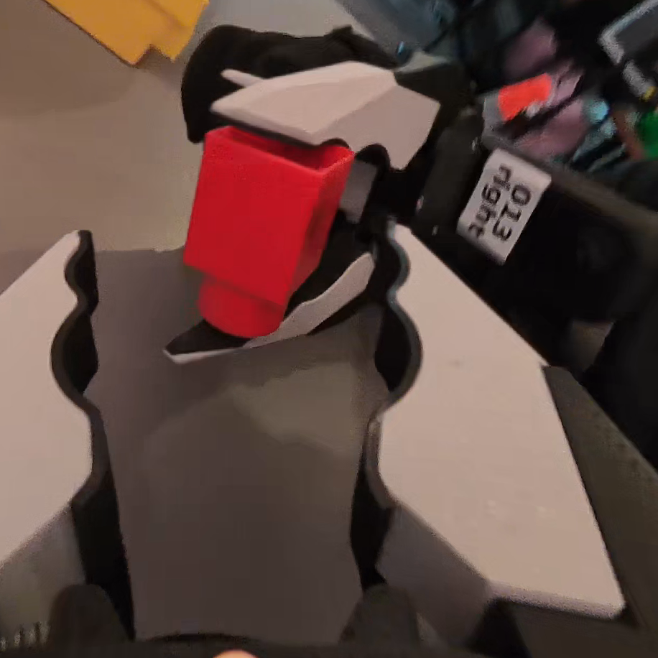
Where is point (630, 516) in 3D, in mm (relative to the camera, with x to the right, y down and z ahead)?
(34, 21, 76)

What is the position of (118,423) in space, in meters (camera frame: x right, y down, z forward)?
(-0.101, 0.043, 0.260)

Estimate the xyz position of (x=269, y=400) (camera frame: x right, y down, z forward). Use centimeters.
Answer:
(-3.9, 4.0, 33.8)

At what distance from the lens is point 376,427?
82 millimetres

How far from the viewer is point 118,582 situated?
0.230 m

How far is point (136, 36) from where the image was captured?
0.354 m

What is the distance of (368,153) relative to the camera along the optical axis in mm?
187

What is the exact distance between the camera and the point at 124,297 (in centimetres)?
29.1

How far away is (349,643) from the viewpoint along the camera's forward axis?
0.059 metres

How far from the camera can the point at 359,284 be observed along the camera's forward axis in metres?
0.237

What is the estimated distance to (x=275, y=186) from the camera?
13.8cm

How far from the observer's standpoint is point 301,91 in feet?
0.468
